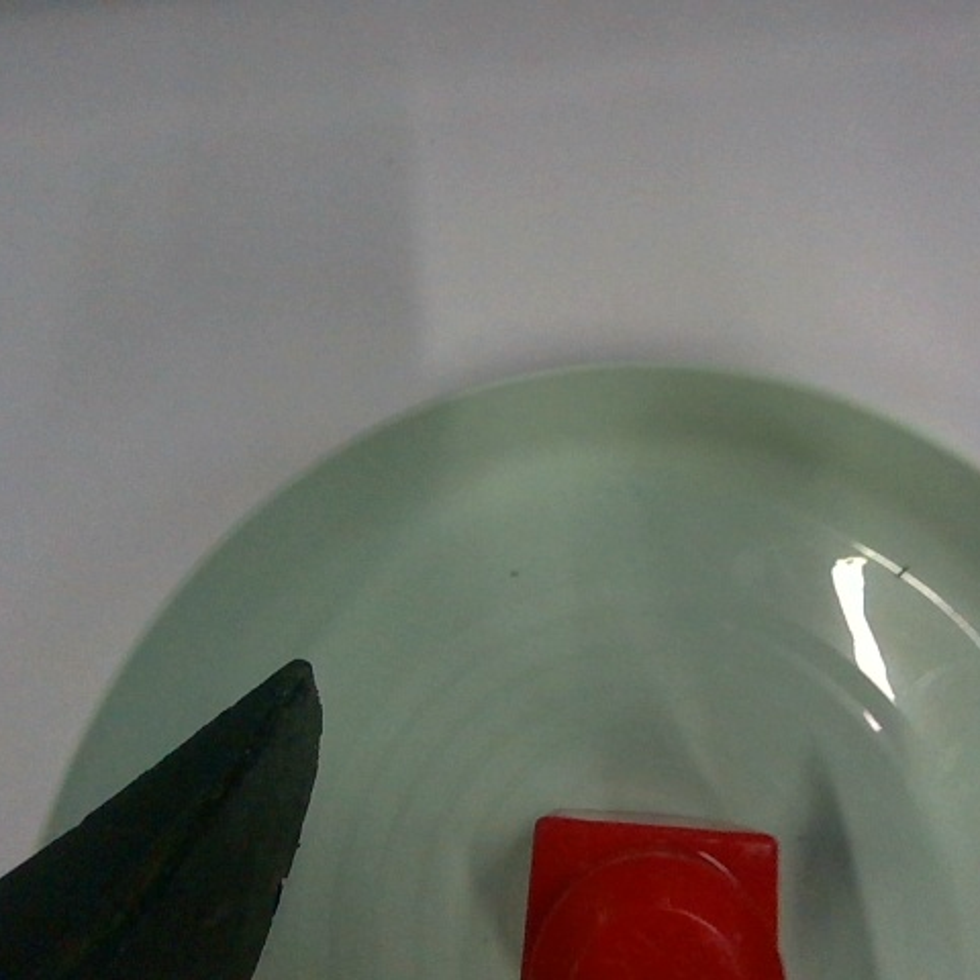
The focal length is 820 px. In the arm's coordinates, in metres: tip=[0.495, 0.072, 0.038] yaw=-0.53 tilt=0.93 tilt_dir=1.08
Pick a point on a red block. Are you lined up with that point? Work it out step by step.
Red block: at (650, 905)
Where the gripper would land if lowered straight down: (651, 734)
Gap right in the picture ≈ -0.002 m
Gap up in the picture ≈ -0.024 m
Picture right, in the arm's axes = (cos(yaw), sin(yaw)) = (cos(-0.53), sin(-0.53)) = (0.863, -0.506)
Picture up, in the arm's axes = (-sin(yaw), cos(yaw)) = (0.506, 0.863)
Move = gap right × picture right + gap up × picture up = -0.002 × (0.863, -0.506) + (-0.024) × (0.506, 0.863) = (-0.014, -0.020) m
New position = tip + move = (0.495, 0.072) + (-0.014, -0.020) = (0.481, 0.052) m
Length of the move = √((-0.014)² + (-0.020)²) = 0.024 m
Lined up (within 0.02 m)? 0.024 ≥ 0.02, so no
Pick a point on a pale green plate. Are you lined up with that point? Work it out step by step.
Pale green plate: at (591, 529)
Where the gripper would land if lowered straight down: (651, 734)
Gap right in the picture ≈ -0.011 m
Gap up in the picture ≈ 0.036 m
Picture right, in the arm's axes = (cos(yaw), sin(yaw)) = (cos(-0.53), sin(-0.53)) = (0.863, -0.506)
Picture up, in the arm's axes = (-sin(yaw), cos(yaw)) = (0.506, 0.863)
Move = gap right × picture right + gap up × picture up = -0.011 × (0.863, -0.506) + 0.036 × (0.506, 0.863) = (0.009, 0.037) m
New position = tip + move = (0.495, 0.072) + (0.009, 0.037) = (0.504, 0.109) m
Length of the move = √(0.009² + 0.037²) = 0.038 m
Lined up (within 0.02 m)? 0.038 ≥ 0.02, so no
